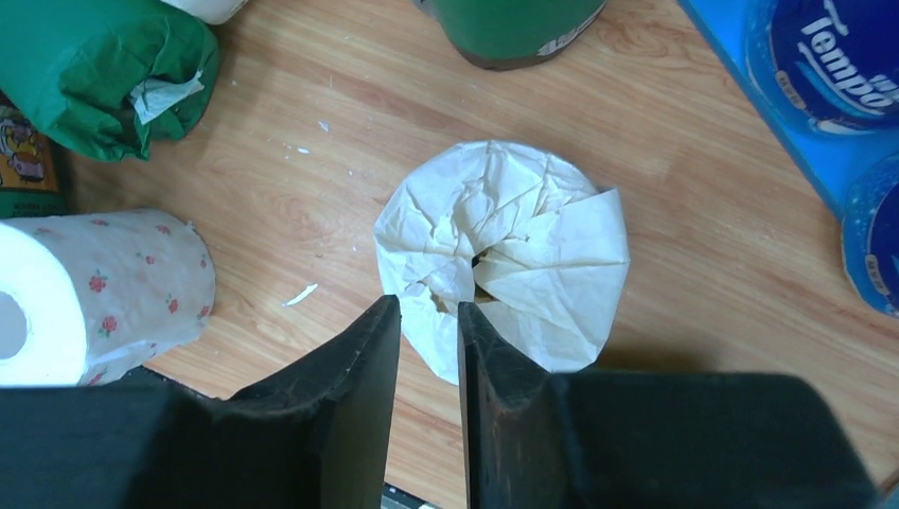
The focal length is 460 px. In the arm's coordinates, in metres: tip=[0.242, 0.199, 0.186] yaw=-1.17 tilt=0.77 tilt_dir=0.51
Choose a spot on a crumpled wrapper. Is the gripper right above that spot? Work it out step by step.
Crumpled wrapper: pixel (509, 244)
Going straight down, the gripper lands at: (444, 281)
Offset right in the image ≈ 0.028 m
Offset up in the image ≈ 0.015 m
Image right, in the arm's axes = (cos(yaw), sin(yaw)) = (cos(-1.17), sin(-1.17)) = (0.390, -0.921)
Image up, in the arm's axes = (-sin(yaw), cos(yaw)) = (0.921, 0.390)
Move = offset right × image right + offset up × image up = 0.028 × (0.390, -0.921) + 0.015 × (0.921, 0.390) = (0.025, -0.020) m
New position = tip + move = (0.242, 0.199) + (0.025, -0.020) = (0.267, 0.179) m
Length of the move = √(0.025² + (-0.020)²) = 0.032 m
Lined up (within 0.02 m)? 0.032 ≥ 0.02, so no
